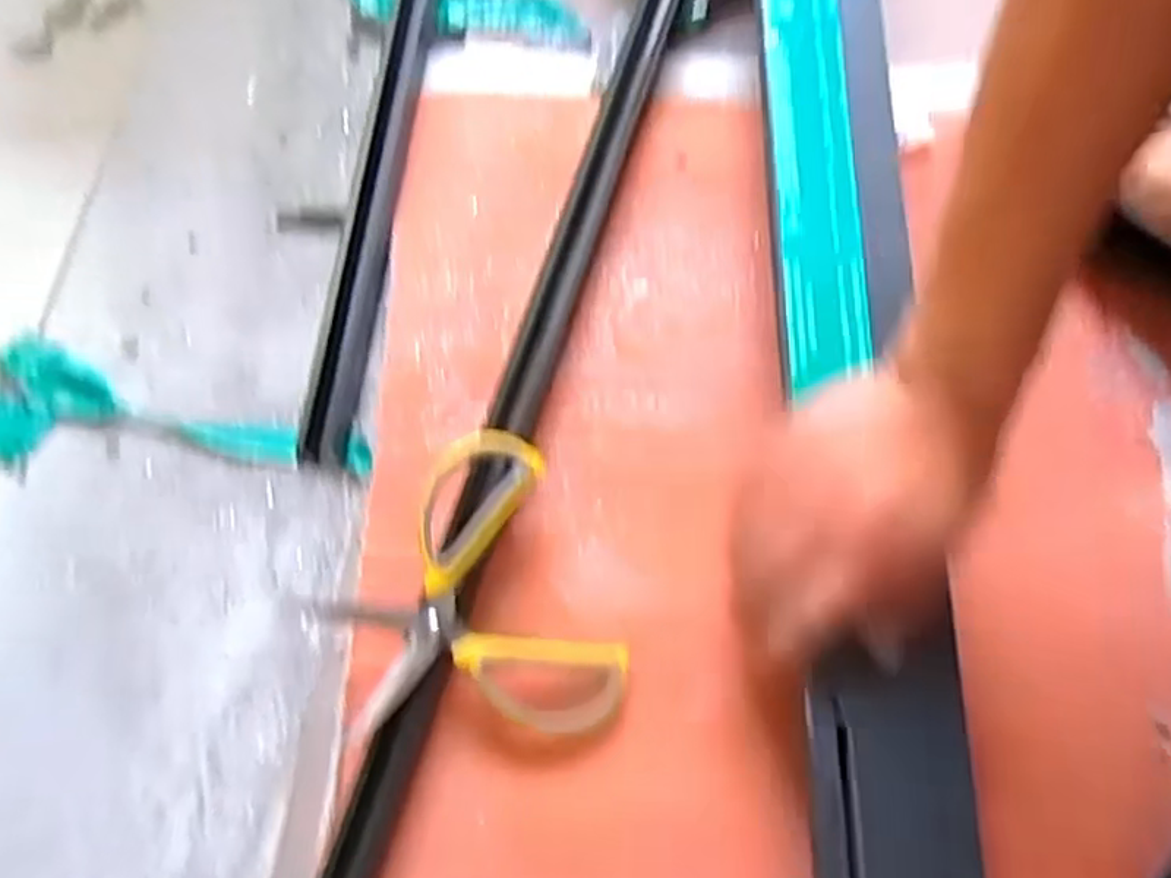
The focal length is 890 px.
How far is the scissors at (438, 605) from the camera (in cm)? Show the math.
Edges: (524, 439), (355, 744)
Actual span across the line of sight ≈ 17.4 cm
Apparent span = √((524 - 355)² + (744 - 439)²) = 349 px
Depth = focal length · actual span / apparent span = 890 · 17.4 / 349 = 44.4 cm
